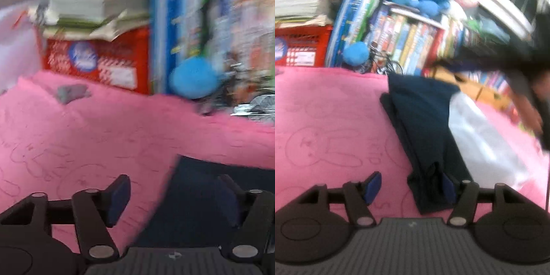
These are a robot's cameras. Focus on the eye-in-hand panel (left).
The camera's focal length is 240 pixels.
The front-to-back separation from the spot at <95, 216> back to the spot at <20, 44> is twenty inches.
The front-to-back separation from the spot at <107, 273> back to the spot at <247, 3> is ten inches.
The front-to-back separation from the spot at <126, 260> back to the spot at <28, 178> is ten inches.
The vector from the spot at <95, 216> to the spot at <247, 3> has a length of fifteen inches.
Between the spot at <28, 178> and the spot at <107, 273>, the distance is twelve inches.
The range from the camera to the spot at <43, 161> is thirteen inches.
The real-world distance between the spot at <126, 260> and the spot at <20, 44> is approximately twenty-seven inches.
